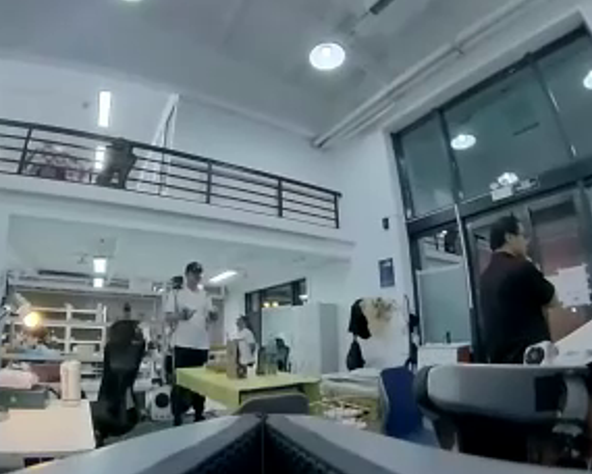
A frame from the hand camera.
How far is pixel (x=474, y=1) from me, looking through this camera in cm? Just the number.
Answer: 358
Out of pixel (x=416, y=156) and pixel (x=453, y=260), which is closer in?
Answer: pixel (x=453, y=260)
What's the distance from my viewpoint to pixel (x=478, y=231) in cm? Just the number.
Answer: 407
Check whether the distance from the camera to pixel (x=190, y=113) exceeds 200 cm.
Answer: Yes.
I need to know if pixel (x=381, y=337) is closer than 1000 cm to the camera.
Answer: Yes.
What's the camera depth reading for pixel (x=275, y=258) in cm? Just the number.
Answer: 566
